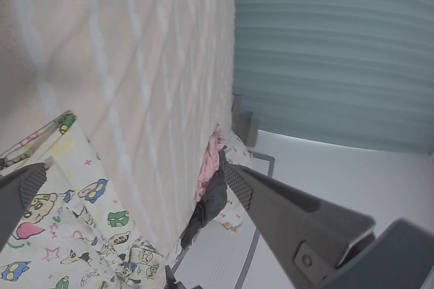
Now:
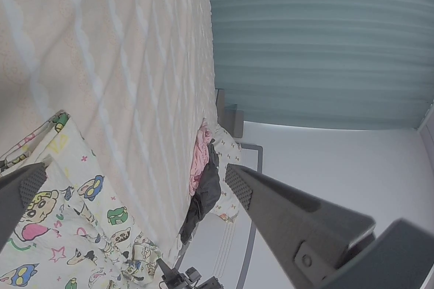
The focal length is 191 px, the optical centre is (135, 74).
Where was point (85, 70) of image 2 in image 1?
[98, 70]
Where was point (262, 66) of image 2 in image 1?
[282, 75]
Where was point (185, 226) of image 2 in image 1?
[187, 231]
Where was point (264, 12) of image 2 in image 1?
[289, 20]
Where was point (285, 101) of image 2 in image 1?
[302, 113]
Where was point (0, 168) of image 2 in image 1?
[0, 166]
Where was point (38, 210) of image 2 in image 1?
[34, 212]
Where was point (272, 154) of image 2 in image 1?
[284, 166]
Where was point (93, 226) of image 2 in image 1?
[91, 228]
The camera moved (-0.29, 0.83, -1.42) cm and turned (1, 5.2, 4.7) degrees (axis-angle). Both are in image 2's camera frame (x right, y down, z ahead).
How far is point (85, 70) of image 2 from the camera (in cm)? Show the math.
In image 1: (98, 70)
Lens distortion: small
Corrected for the turn = (98, 70) rotated by (-1, -5.2, -4.7) degrees = (80, 77)
Parallax in y = 77 − 70 = 7 px, too small to triangulate
Depth by eye ≈ 23.1 cm
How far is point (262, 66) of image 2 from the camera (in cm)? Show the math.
In image 1: (282, 75)
Lens distortion: too large to triangulate
Depth by eye ≈ 138.9 cm
